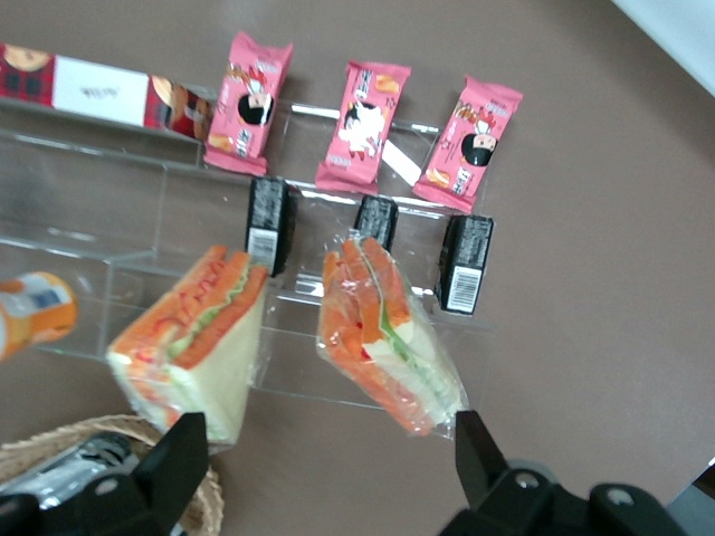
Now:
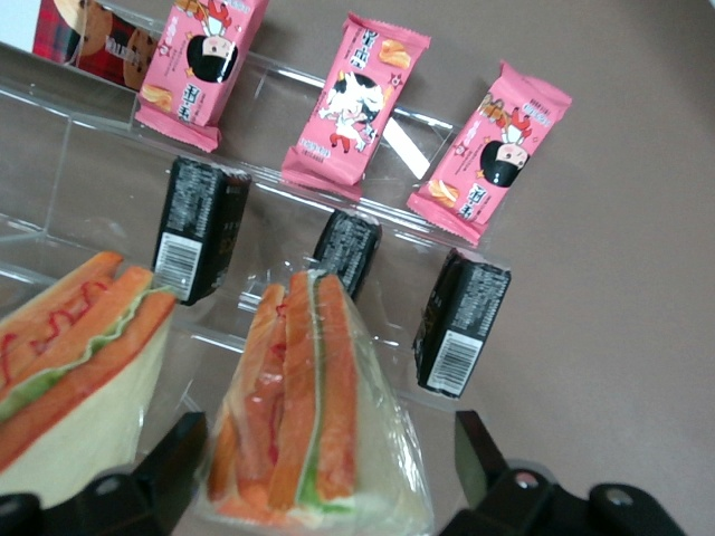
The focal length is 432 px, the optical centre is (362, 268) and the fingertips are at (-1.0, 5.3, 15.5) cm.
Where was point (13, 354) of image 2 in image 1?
[187, 303]
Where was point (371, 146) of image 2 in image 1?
[379, 153]
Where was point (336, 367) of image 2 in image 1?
[387, 277]
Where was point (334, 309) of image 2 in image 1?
[377, 254]
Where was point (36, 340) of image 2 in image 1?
[196, 295]
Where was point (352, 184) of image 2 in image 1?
[370, 183]
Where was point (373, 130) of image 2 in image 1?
[379, 140]
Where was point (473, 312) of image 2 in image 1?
[470, 250]
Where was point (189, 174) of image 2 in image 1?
[263, 186]
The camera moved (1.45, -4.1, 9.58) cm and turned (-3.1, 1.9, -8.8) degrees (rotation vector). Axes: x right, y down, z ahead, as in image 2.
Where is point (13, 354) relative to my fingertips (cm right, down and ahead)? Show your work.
Match in image 1: (187, 303)
Lens distortion: small
With the camera's turn undone = (187, 303) rotated by (3.1, -1.9, 8.8) degrees = (169, 251)
Shift in x = 169 - 13 = 156 px
Pixels from centre = 169 - 362 = -193 px
Depth = (focal length * move right - pixels from centre * move ahead) / shift = (432 * 1.45 - (-193) * 9.58) / 156 = (626.4 - (-1848.94)) / 156 = 2475.34 / 156 = 15.9 cm
Right of the camera ~ -13.0 cm
Down from the camera ~ 3.2 cm
Offset = (right, down, depth) - fingertips = (-13.0, 3.2, 15.9) - (-1.0, 5.3, 15.5) = (-12.0, -2.1, 0.4) cm
Between the fingers? no
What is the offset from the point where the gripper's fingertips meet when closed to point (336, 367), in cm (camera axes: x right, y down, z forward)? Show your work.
Match in image 1: (387, 277)
Lens distortion: small
With the camera's turn undone = (387, 277) rotated by (3.1, -1.9, 8.8) degrees = (373, 256)
Shift in y = 256 - 367 = -111 px
Pixels from centre = 256 - 268 = -12 px
Depth = (focal length * move down - pixels from centre * move ahead) / shift = (432 * (-4.1) - (-12) * 9.58) / (-111) = (-1771.2 - (-114.96)) / (-111) = -1656.24 / (-111) = 14.9 cm
Right of the camera = (x - centre x) * depth / focal length = (336 - 362) * 14.9 / 432 = -0.9 cm
Down from the camera = (y - centre y) * depth / focal length = (367 - 268) * 14.9 / 432 = 3.4 cm
Offset = (right, down, depth) - fingertips = (-0.9, 3.4, 14.9) - (-1.0, 5.3, 15.5) = (0.1, -1.9, -0.6) cm
Between the fingers? no
